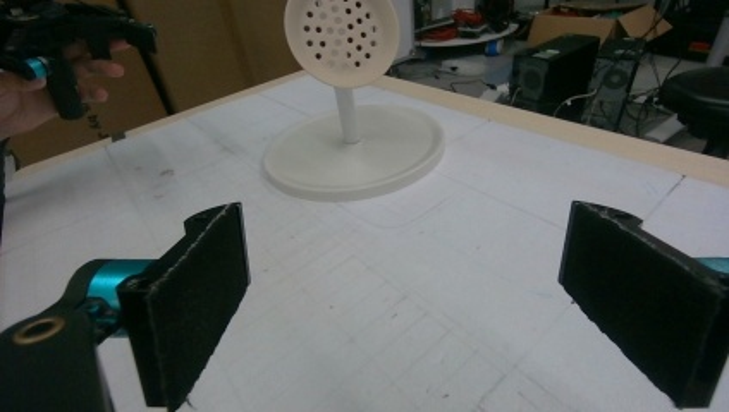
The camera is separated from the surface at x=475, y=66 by 2581 mm.
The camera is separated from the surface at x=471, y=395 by 195 mm.
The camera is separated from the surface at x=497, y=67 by 2506 mm.
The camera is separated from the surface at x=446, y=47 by 2846 mm.
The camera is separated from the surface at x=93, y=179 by 465 mm.
